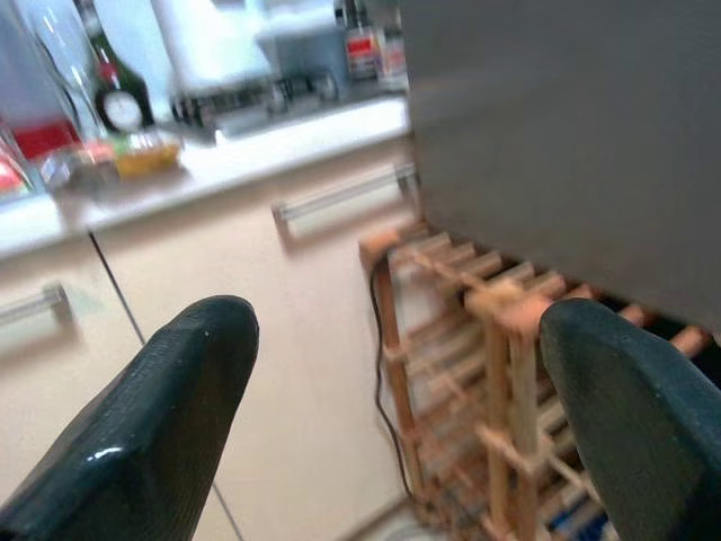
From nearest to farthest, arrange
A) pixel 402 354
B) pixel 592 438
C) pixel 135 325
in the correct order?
pixel 592 438
pixel 135 325
pixel 402 354

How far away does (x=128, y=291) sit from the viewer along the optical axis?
0.498 metres

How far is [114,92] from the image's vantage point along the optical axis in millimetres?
788

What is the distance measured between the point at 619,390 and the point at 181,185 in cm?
48.0

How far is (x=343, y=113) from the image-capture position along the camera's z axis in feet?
1.785

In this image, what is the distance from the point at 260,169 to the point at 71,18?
21.07 inches

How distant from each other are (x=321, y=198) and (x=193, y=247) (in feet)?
0.537

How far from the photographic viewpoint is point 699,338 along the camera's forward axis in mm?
353

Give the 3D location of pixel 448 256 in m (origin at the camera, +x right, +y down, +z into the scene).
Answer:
(0.101, -0.017, 0.555)

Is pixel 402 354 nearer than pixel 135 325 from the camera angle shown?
No

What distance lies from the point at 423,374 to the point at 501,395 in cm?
23.7

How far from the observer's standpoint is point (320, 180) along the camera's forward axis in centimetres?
56.7

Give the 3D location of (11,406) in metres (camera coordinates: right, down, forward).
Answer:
(-0.370, 0.142, 0.478)

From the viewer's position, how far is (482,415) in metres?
0.565

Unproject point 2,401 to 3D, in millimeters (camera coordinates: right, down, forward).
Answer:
(-375, 136, 472)

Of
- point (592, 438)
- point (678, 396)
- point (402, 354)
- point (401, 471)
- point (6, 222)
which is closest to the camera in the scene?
point (678, 396)

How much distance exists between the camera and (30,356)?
18.48 inches

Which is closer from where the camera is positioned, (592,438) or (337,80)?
(592,438)

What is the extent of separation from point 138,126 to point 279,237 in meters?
0.449

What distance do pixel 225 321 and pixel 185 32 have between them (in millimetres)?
775

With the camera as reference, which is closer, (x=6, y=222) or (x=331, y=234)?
(x=6, y=222)

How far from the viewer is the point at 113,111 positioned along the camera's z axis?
792 millimetres

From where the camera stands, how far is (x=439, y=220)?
0.600 metres
